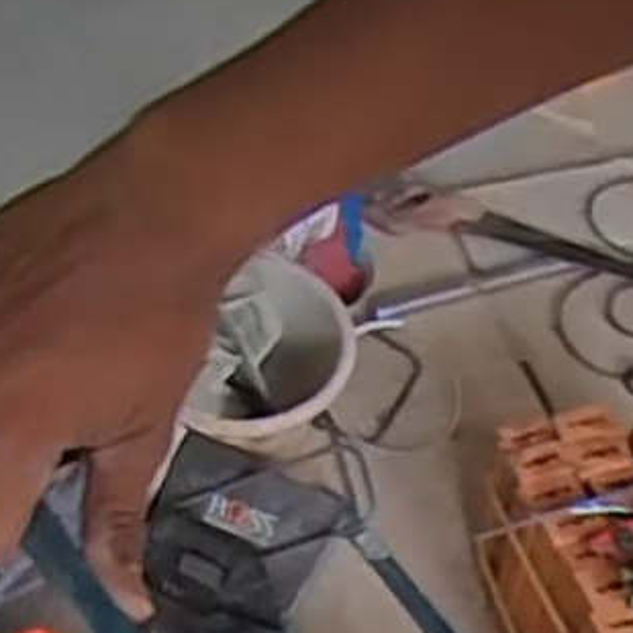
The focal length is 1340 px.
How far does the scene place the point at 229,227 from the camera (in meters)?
0.396

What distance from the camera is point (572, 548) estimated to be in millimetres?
1306

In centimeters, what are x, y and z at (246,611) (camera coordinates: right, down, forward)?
(-7.5, 31.3, 140.0)

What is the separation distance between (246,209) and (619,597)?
981mm

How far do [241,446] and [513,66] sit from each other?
1.176 metres

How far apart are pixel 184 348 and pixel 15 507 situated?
69 millimetres

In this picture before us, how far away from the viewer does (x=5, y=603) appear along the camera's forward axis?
4.562ft

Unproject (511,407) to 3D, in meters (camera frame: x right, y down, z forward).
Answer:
(0.246, 0.116, 1.710)

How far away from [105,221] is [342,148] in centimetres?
7.2

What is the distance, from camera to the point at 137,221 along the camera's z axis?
0.393m

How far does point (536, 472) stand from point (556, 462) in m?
0.027

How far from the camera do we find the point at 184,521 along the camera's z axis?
1.441 meters

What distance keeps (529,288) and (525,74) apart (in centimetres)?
143.9

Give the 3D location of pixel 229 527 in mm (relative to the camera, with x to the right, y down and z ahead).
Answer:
(-96, 234, 1471)

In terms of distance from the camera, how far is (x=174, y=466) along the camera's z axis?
1.478 meters

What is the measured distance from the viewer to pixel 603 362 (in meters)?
1.754

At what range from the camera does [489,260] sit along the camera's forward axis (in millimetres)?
1807

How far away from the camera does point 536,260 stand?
5.914 ft
